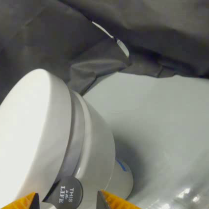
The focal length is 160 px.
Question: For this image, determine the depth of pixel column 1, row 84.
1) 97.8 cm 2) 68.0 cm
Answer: 2)

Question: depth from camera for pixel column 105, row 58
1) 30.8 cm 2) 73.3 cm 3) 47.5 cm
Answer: 2)

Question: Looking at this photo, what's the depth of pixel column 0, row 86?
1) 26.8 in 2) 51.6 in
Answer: 1)

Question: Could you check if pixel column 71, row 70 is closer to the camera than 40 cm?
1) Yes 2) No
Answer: 2)

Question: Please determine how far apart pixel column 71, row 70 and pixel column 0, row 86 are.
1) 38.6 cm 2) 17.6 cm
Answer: 1)

